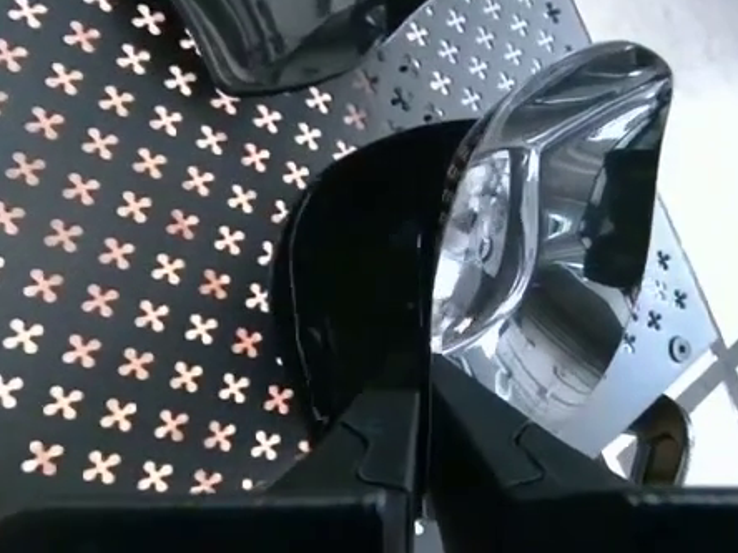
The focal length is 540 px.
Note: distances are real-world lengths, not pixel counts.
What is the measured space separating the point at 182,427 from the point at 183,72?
85 mm

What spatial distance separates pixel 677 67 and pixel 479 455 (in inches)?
81.14

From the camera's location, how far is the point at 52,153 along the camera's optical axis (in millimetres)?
118

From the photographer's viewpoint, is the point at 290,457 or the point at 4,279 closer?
the point at 4,279

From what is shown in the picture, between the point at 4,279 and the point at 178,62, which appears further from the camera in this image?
the point at 178,62

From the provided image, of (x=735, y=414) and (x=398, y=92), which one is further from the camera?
(x=735, y=414)

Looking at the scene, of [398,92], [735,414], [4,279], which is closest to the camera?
[4,279]

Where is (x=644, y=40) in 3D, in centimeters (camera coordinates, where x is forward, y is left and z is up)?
(168.1, -86.6, 74.3)

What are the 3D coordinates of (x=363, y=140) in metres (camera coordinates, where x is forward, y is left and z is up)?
(0.150, 0.002, 0.038)

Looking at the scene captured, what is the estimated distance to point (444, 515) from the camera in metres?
0.083

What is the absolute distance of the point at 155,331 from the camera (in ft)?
0.402

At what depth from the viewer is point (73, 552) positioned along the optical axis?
35 mm

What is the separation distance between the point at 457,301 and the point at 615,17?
188.0cm

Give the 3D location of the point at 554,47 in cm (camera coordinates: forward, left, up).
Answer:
(18.5, -6.4, 7.9)

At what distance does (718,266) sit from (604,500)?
198.0 centimetres

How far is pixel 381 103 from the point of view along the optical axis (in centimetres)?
15.4

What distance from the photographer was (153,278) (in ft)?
0.405

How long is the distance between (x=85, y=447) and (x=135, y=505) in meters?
0.094

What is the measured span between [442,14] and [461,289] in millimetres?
102

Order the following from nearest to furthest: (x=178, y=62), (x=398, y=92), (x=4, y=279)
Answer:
(x=4, y=279)
(x=178, y=62)
(x=398, y=92)

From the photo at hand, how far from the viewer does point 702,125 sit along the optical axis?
1.742 m

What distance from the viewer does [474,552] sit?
6.8 centimetres

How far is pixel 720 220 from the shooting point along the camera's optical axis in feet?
5.639
